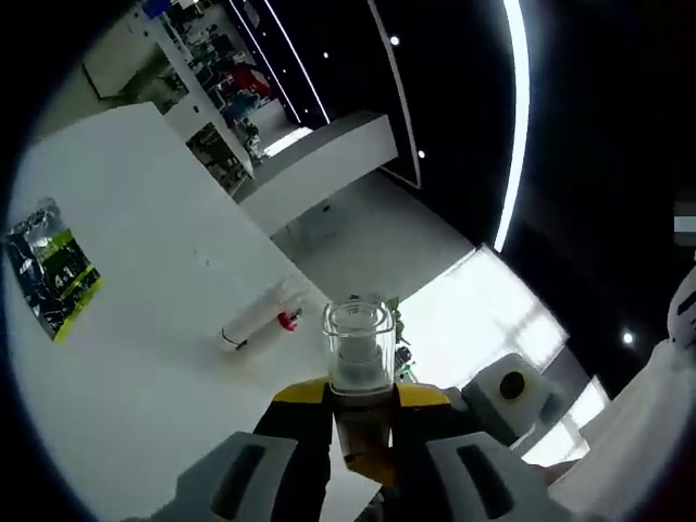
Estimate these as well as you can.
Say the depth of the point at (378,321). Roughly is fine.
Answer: Approximately 10 cm.
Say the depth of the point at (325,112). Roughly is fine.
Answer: Approximately 387 cm.
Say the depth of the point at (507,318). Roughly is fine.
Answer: Approximately 222 cm.
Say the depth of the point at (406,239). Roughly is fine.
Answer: Approximately 307 cm.
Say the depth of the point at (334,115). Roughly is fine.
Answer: Approximately 393 cm.
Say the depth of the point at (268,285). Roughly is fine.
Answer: Approximately 73 cm.
